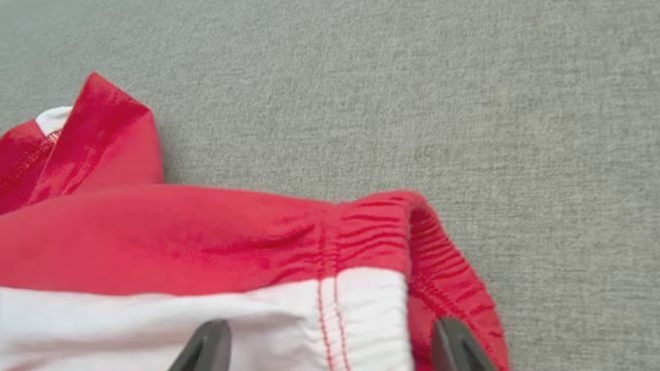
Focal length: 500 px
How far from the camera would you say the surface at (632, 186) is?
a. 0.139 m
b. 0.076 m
a. 0.139 m
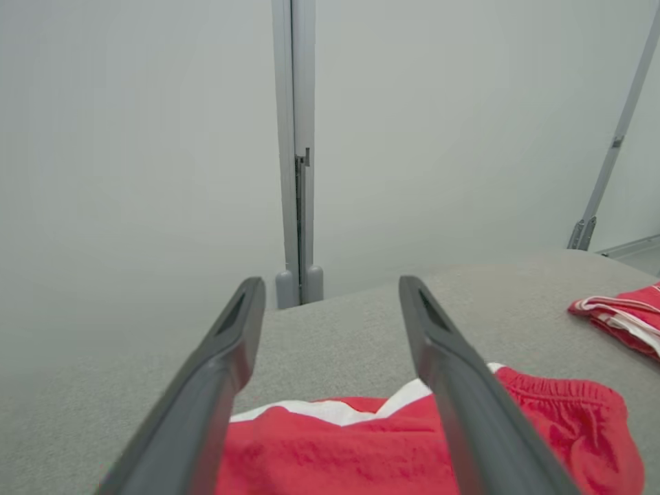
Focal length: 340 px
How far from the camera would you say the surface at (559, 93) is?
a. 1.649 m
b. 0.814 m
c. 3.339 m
b. 0.814 m
